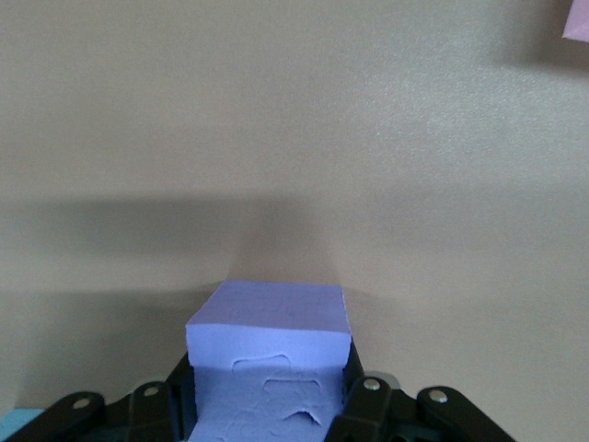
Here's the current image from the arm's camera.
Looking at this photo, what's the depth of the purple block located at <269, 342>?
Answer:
0.128m.
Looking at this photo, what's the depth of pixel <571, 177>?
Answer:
0.163m.
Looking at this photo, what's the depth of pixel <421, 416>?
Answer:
0.104m.
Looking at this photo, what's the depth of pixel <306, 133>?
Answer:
0.168m.
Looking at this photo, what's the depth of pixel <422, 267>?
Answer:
0.175m.
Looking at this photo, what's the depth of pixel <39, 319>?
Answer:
0.193m.
